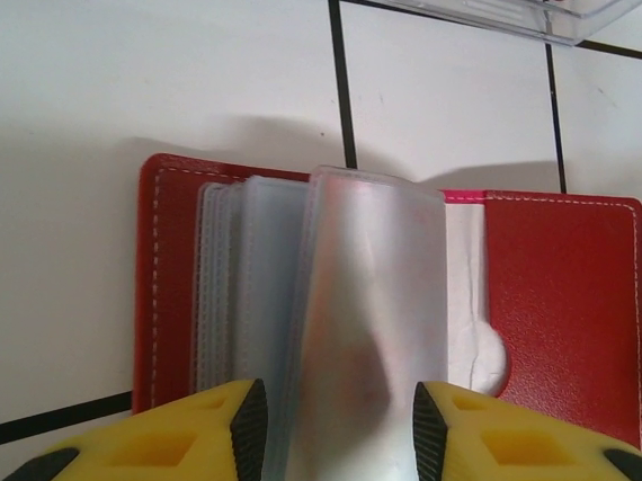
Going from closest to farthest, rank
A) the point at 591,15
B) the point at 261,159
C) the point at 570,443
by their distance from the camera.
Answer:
the point at 570,443, the point at 261,159, the point at 591,15

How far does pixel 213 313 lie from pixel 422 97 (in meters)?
0.093

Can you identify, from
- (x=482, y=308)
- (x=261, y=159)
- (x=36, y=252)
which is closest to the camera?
(x=36, y=252)

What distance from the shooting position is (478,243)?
136mm

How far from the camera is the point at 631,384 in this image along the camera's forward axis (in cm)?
14.5

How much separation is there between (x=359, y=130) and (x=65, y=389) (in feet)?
0.318

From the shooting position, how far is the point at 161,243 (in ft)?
0.327

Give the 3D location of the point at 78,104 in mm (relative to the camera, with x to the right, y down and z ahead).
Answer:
(-52, -29, 95)

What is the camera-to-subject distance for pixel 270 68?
117mm

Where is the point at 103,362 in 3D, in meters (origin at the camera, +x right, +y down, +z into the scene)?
(-0.047, 0.026, 0.096)

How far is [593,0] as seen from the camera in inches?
7.47

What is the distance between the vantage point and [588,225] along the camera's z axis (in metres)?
0.141

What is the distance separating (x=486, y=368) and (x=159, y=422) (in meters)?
0.101

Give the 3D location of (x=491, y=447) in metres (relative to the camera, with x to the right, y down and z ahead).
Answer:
(0.027, 0.033, 0.069)

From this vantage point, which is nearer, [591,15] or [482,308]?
[482,308]

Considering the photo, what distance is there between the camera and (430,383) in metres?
0.088

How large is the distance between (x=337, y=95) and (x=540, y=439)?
9.7 centimetres

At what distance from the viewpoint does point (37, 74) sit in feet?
0.303

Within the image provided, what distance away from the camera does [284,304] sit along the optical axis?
0.347 feet

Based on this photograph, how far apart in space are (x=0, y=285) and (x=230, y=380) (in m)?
0.051

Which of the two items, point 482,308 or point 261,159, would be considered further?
point 482,308

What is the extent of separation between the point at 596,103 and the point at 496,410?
0.558ft

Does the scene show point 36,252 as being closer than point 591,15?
Yes
